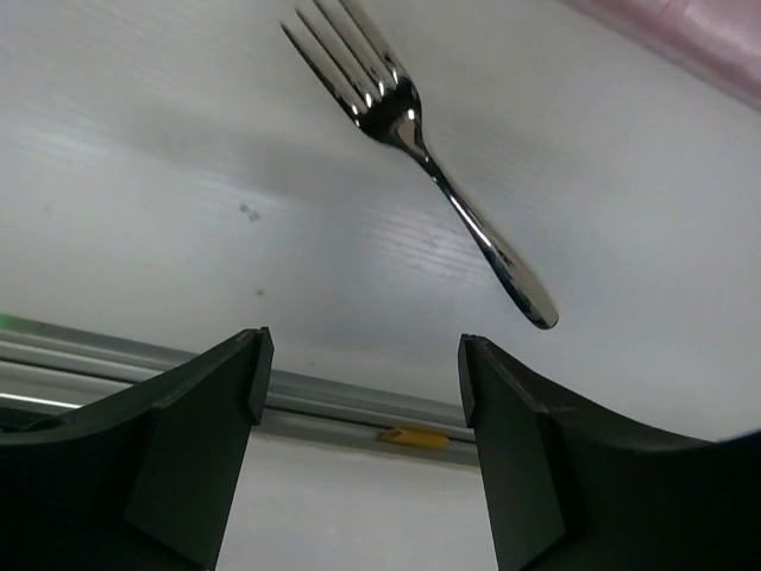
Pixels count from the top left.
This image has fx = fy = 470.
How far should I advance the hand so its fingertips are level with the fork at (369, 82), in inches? 3.3
